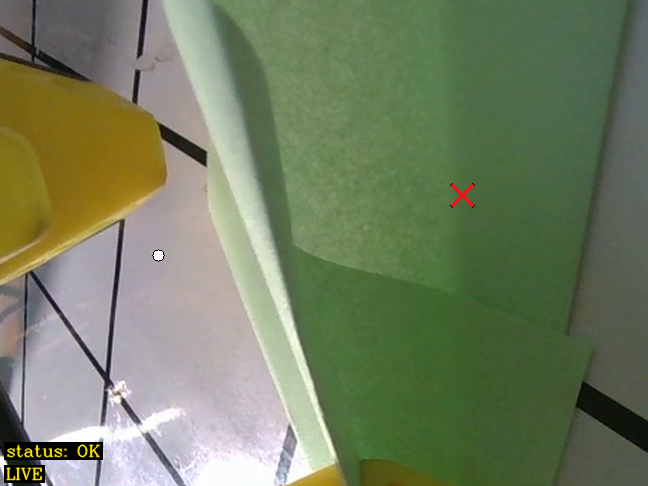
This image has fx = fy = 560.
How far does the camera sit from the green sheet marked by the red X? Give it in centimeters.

8.9 centimetres

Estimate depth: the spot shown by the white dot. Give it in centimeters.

17.4 centimetres

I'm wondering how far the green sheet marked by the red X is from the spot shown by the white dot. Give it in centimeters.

11.2 centimetres

